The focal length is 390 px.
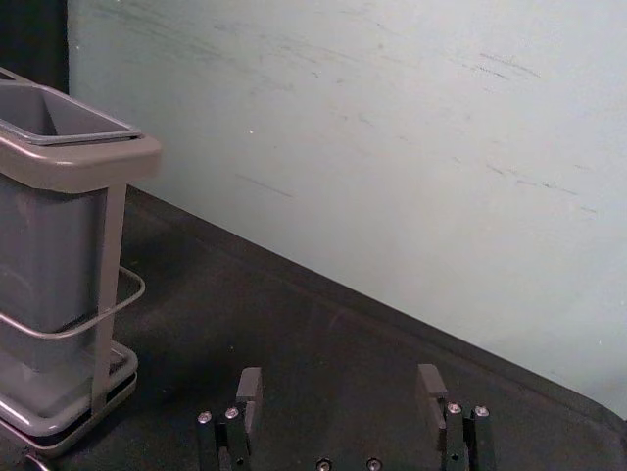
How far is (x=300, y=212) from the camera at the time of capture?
759mm

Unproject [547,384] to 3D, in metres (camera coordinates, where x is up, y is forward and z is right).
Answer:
(-0.150, 0.388, 0.238)

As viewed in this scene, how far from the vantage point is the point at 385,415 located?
30.0 cm

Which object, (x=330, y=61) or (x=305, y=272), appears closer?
(x=305, y=272)

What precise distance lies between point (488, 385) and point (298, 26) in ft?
1.948

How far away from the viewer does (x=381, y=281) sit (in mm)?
759

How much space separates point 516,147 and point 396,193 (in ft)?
0.664

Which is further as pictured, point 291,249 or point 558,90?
point 291,249

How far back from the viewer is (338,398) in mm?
300

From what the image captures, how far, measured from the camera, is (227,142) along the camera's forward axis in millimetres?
753

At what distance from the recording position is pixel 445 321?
747 millimetres

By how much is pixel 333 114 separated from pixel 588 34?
0.378m

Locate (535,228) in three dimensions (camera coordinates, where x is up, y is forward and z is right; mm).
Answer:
(14, 636, 369)

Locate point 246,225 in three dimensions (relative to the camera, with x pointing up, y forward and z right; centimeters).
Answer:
(2.4, 80.8, -13.9)

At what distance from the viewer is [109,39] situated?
0.754m

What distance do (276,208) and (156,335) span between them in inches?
19.24

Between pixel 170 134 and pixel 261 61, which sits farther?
pixel 170 134

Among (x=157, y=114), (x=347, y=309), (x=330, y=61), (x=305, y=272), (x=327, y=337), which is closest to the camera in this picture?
(x=327, y=337)

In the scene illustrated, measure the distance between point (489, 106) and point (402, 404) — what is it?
48.3cm

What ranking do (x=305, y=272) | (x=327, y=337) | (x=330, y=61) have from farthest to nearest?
(x=330, y=61), (x=305, y=272), (x=327, y=337)

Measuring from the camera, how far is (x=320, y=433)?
0.890ft

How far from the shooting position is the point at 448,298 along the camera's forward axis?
728mm

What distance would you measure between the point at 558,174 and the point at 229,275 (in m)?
0.530
